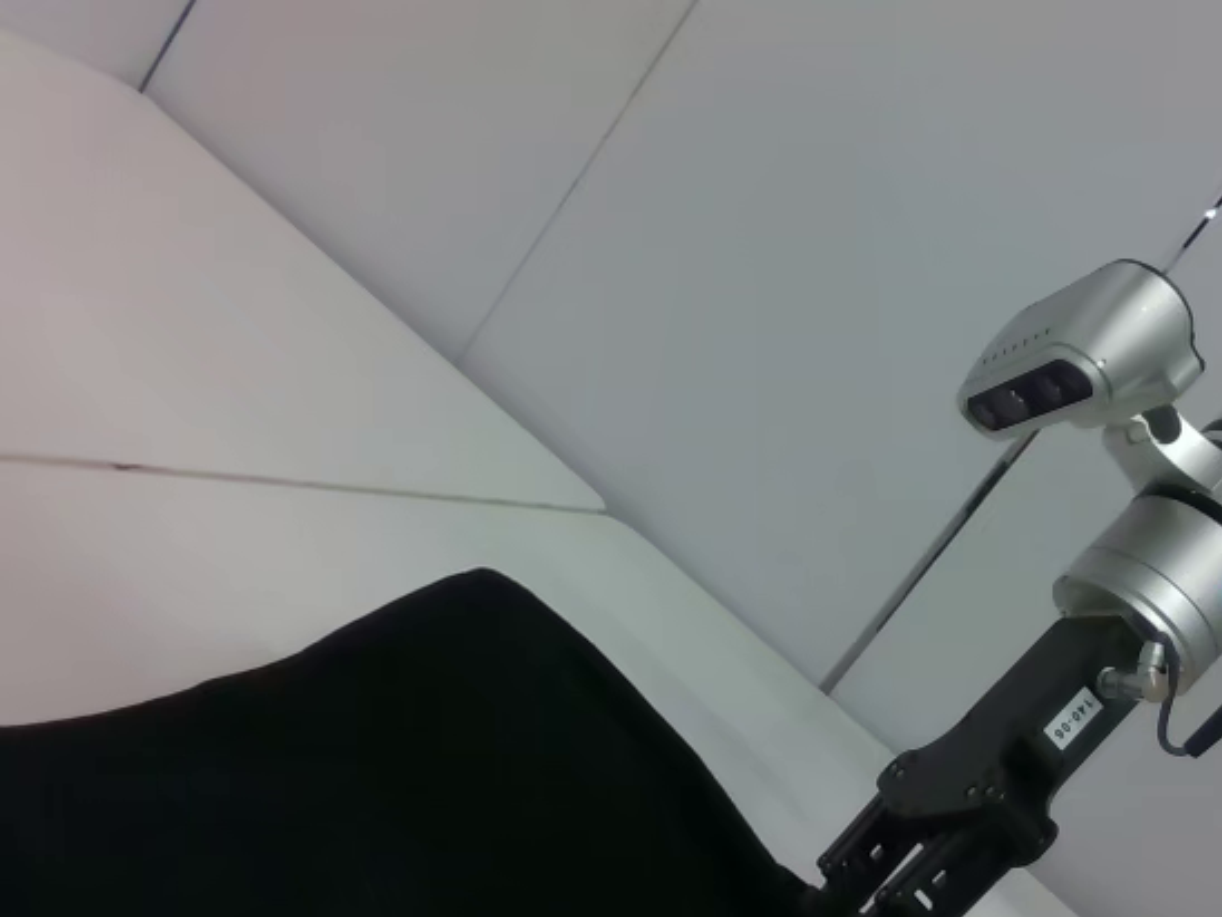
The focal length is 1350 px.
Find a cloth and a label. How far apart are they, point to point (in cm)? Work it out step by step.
Cloth: pixel (418, 842), depth ≈ 42.9 cm
Label: pixel (1082, 708), depth ≈ 48.9 cm
Difference across the image ≈ 22.9 cm
Depth difference = 48.9 − 42.9 = 6.0 cm
Straight-line distance = √(difference across the image² + depth difference²) = √(22.9² + 6.0²) = 23.7 cm
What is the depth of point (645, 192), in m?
0.98
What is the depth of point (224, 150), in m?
1.11
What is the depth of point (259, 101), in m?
1.09
